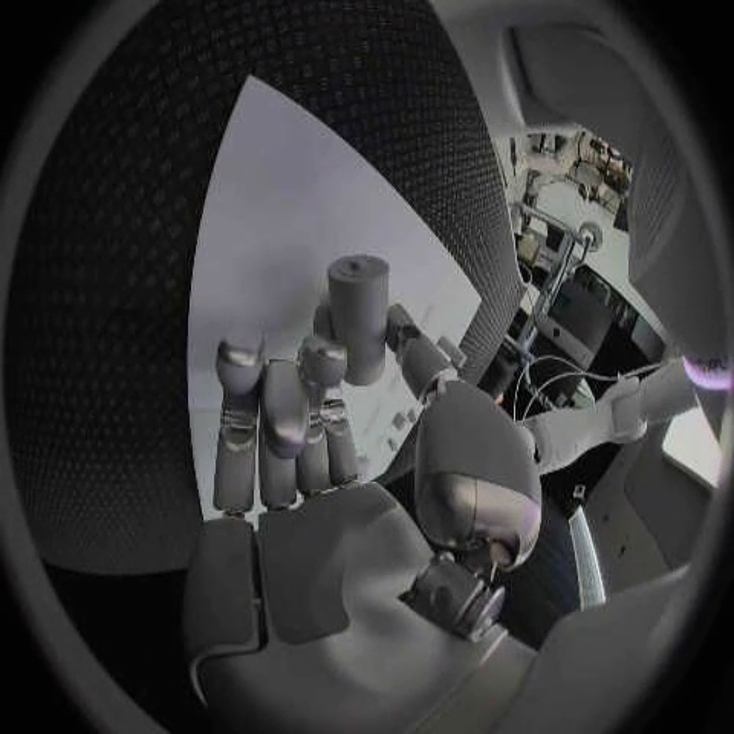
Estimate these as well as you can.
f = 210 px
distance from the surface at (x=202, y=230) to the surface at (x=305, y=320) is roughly 8.5 centimeters
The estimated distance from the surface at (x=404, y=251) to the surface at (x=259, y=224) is 12.2 centimeters.
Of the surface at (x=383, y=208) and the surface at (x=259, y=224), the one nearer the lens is the surface at (x=259, y=224).
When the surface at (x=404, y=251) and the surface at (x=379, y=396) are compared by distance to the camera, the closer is the surface at (x=404, y=251).
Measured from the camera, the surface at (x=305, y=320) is 14.8 centimeters away.
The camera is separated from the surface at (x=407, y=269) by 18.3 centimeters.
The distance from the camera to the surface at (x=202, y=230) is 7.9 centimeters.
